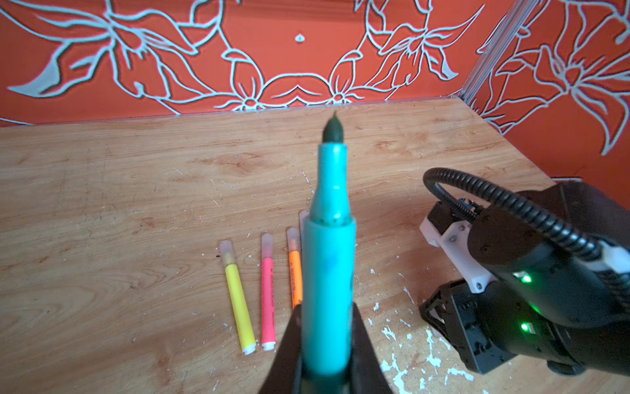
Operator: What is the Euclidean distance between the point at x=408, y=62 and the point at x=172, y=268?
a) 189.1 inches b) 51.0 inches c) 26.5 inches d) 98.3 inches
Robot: c
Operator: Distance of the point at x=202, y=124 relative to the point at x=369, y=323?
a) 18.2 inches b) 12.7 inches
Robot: a
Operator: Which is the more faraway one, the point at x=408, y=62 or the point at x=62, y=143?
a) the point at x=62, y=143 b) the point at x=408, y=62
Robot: b
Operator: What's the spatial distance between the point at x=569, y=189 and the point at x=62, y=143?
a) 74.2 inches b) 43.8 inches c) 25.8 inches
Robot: c
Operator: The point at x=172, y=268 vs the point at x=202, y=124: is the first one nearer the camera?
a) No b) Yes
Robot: b
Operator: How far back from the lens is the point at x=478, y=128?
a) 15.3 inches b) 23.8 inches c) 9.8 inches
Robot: b
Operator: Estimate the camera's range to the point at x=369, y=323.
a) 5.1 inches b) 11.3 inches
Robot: b
